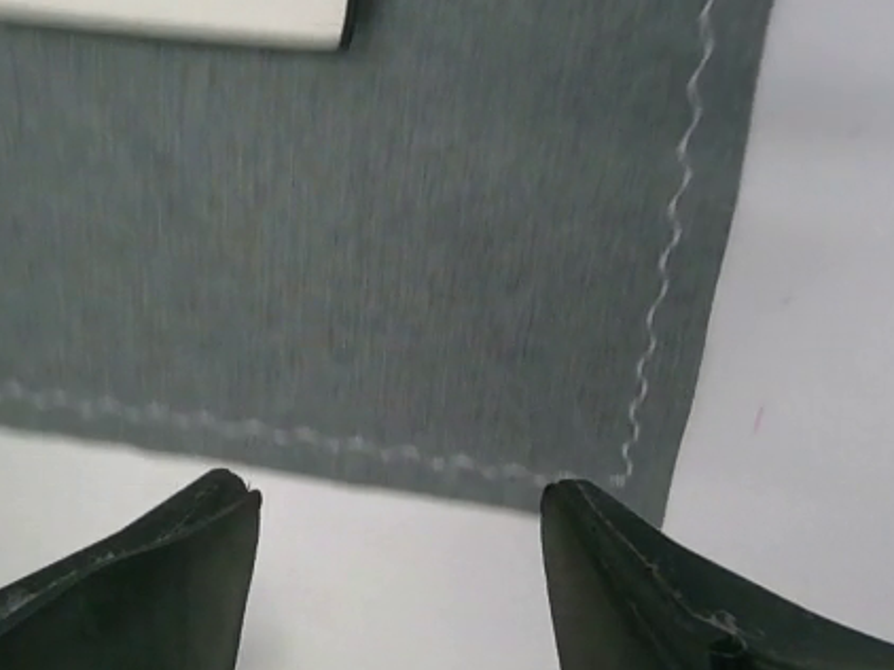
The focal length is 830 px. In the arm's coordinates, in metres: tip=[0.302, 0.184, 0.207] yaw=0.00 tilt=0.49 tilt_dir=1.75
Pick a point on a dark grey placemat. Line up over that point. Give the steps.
Dark grey placemat: pixel (399, 259)
Spot straight below the gripper: (449, 236)
Offset right in the image ≈ -0.020 m
Offset up in the image ≈ -0.010 m
Image right, in the arm's axes = (cos(yaw), sin(yaw)) = (cos(0.00), sin(0.00)) = (1.000, 0.000)
Image up, in the arm's axes = (-sin(yaw), cos(yaw)) = (0.000, 1.000)
Move = offset right * image right + offset up * image up = -0.020 * (1.000, 0.000) + (-0.010) * (0.000, 1.000) = (-0.020, -0.010) m
Target = tip + move = (0.302, 0.184) + (-0.020, -0.010) = (0.282, 0.174) m
Length of the move = sqrt((-0.020)^2 + (-0.010)^2) = 0.022 m
Lined up before the move (within 0.02 m)? 0.022 >= 0.02, so no
